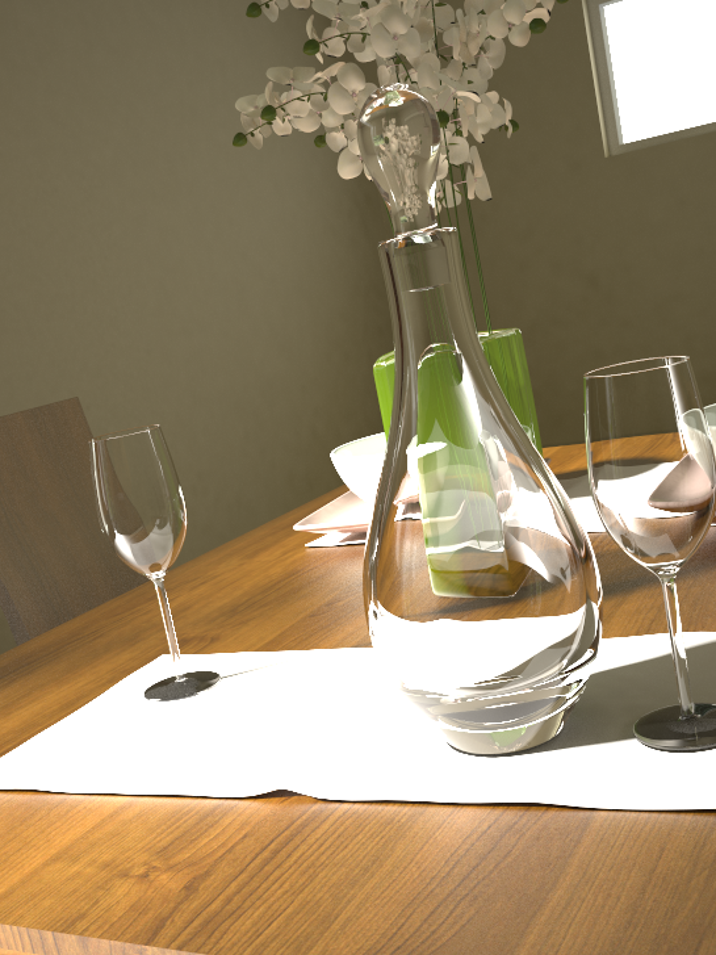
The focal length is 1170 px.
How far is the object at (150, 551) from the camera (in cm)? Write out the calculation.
Opposite edges: (124, 432), (183, 699)
Actual size ≈ 23.8 cm
Size in the image = √((183 − 124)² + (699 − 432)²) = 273 px
Distance = focal length × actual size ÷ size in the image = 1170 × 23.8 ÷ 273 = 102.0 cm
